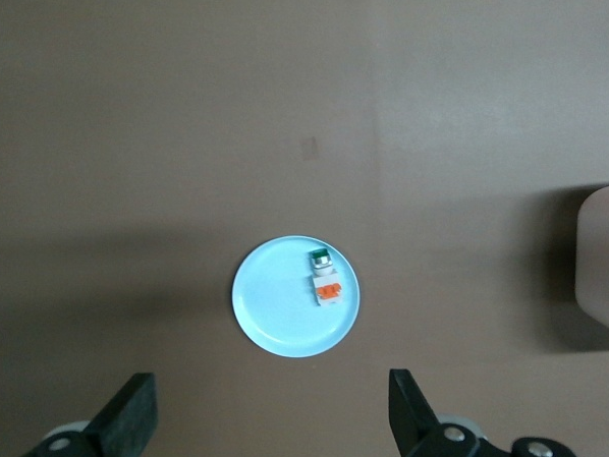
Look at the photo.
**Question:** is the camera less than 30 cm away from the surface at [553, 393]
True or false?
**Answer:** false

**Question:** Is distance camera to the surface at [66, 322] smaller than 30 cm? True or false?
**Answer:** false

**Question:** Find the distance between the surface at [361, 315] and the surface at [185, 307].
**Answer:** 26.4 cm

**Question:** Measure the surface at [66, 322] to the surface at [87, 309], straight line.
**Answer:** 3.9 cm

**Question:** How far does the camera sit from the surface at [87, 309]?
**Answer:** 58.9 cm

